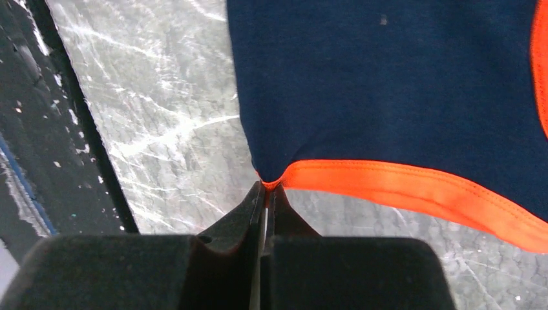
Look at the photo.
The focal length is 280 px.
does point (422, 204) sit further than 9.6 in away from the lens No
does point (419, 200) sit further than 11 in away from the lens No
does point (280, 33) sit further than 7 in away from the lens No
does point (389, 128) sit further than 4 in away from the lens Yes
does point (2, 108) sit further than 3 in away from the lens Yes
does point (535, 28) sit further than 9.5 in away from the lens No
